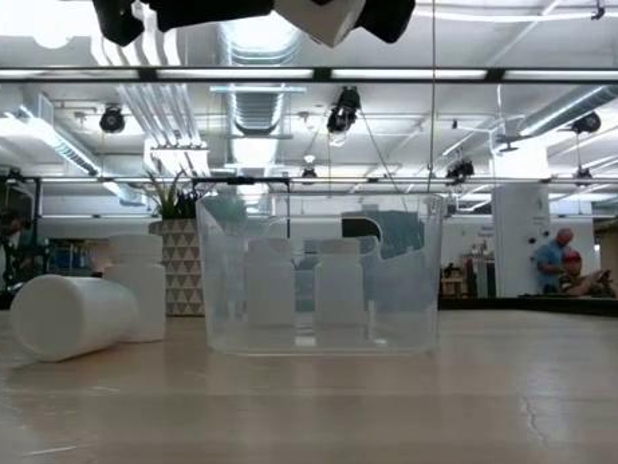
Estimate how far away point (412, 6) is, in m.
0.35
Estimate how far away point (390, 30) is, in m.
0.38
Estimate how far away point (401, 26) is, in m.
0.35
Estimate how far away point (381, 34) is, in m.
0.38
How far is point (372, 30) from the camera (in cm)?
38.0
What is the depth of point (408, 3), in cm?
34.7
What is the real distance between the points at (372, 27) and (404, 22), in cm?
3.4
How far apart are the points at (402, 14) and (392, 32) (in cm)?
1.9
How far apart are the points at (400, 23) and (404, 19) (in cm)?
0.4
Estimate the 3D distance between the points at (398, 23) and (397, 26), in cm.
0.2
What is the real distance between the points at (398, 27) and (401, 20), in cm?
0.5
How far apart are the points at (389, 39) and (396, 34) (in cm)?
1.2
